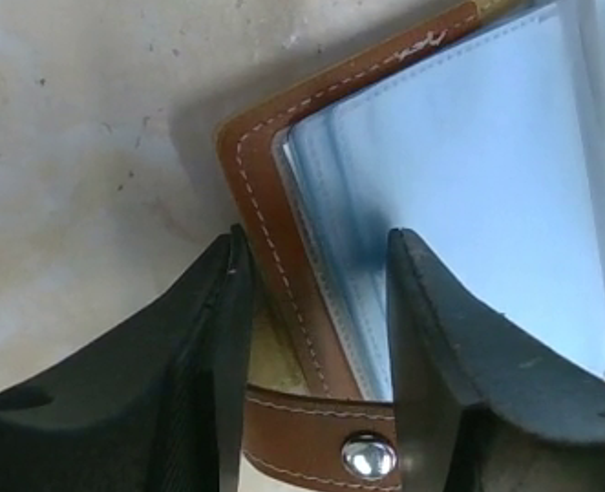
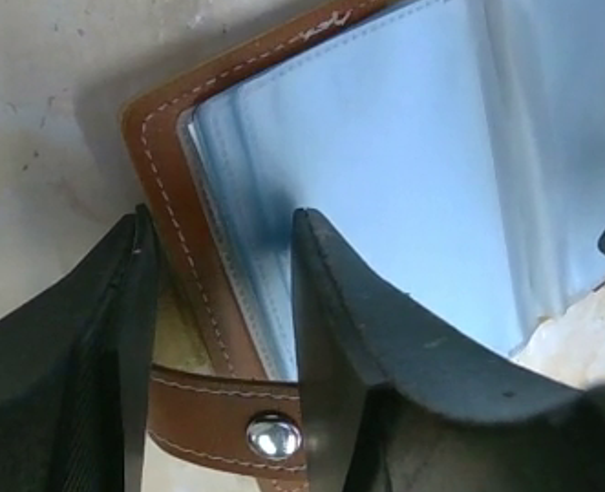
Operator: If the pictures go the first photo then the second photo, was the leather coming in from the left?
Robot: no
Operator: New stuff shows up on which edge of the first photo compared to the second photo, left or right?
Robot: left
